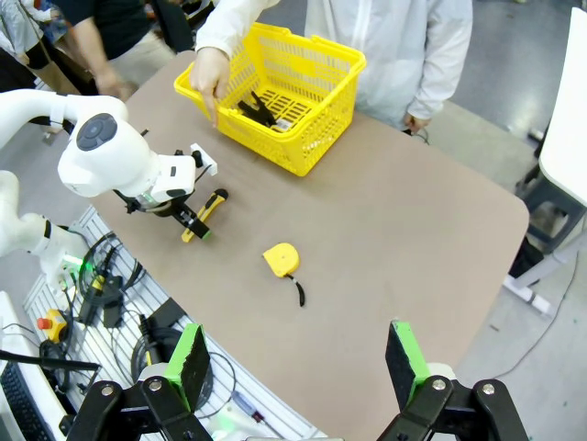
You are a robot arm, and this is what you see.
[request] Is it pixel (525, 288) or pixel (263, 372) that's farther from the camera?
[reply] Pixel (525, 288).
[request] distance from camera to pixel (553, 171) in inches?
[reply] 24.0 inches.
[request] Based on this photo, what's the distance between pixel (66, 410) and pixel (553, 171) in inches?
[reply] 57.1 inches.
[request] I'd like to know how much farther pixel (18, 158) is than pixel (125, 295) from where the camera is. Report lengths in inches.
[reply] 71.9 inches.
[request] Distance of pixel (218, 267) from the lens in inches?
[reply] 26.3 inches.
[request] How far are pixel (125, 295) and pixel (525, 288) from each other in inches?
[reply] 65.8 inches.
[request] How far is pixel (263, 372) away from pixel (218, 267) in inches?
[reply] 9.0 inches.
